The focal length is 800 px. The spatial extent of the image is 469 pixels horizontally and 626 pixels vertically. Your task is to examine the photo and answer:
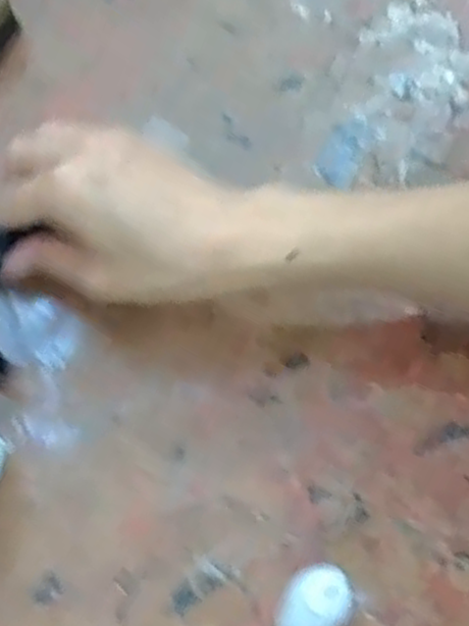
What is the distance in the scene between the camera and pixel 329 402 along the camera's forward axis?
38.0 cm

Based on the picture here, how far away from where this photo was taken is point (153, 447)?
14.47 inches

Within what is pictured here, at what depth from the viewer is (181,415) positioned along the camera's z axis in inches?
14.78

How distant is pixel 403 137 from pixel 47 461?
0.26 m

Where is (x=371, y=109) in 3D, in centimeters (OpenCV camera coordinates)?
(7.5, -11.2, 44.8)

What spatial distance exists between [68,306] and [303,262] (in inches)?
5.12

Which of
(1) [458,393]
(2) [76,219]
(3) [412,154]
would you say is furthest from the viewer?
(3) [412,154]

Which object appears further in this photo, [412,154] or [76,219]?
[412,154]

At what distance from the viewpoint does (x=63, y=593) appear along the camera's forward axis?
0.34m

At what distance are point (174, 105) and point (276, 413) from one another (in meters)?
0.19

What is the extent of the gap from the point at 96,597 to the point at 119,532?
0.03 meters

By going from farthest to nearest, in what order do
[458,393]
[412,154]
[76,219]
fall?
[412,154], [458,393], [76,219]

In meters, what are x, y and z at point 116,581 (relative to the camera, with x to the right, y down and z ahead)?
(-0.052, 0.118, 0.342)

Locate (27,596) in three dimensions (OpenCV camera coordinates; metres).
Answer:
(-0.090, 0.124, 0.337)

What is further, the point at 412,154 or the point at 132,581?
the point at 412,154

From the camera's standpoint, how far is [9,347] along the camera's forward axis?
384mm

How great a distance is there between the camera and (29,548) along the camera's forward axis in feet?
1.13

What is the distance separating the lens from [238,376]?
1.255 feet

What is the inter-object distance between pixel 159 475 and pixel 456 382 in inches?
5.81

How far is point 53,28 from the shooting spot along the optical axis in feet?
1.52

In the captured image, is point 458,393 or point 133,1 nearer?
point 458,393

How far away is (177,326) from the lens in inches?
15.66

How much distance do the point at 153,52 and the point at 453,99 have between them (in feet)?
0.56
